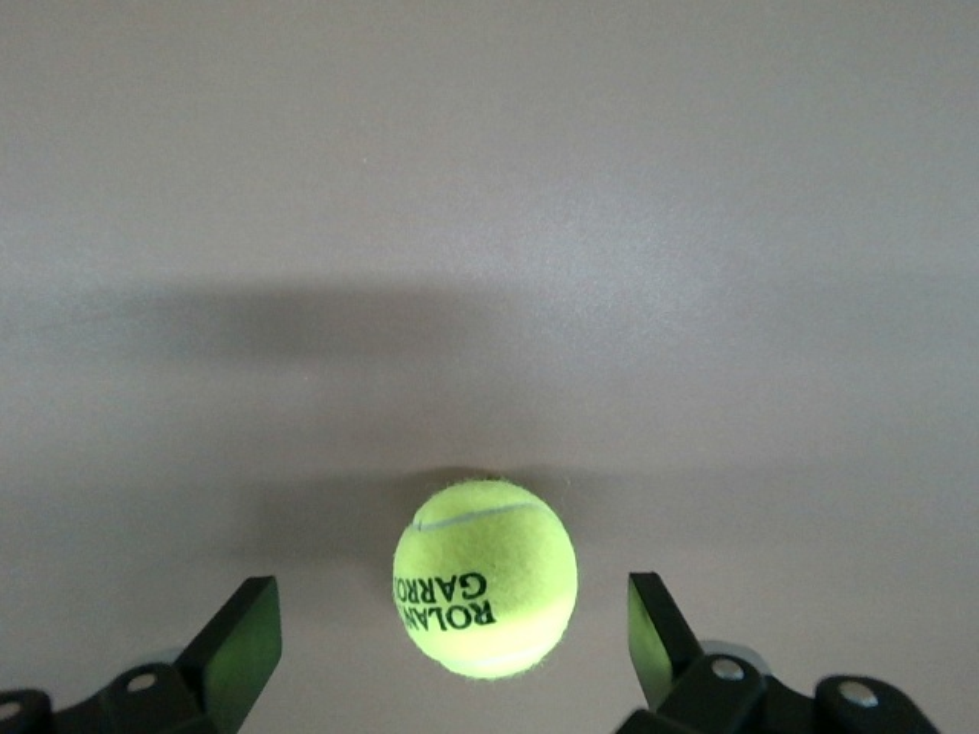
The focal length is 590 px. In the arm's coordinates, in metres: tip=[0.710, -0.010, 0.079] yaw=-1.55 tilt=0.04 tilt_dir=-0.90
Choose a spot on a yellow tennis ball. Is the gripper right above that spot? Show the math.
Yellow tennis ball: at (484, 557)
Where the gripper would land: (456, 541)
Gap right in the picture ≈ 0.009 m
Gap up in the picture ≈ -0.004 m
Picture right, in the arm's axes = (cos(yaw), sin(yaw)) = (cos(-1.55), sin(-1.55)) = (0.021, -1.000)
Picture up, in the arm's axes = (-sin(yaw), cos(yaw)) = (1.000, 0.021)
Move = gap right × picture right + gap up × picture up = 0.009 × (0.021, -1.000) + (-0.004) × (1.000, 0.021) = (-0.004, -0.009) m
Target = tip + move = (0.710, -0.010) + (-0.004, -0.009) = (0.706, -0.019) m
Distance to move = √((-0.004)² + (-0.009)²) = 0.010 m
Lined up (within 0.02 m)? 0.010 < 0.02, so yes
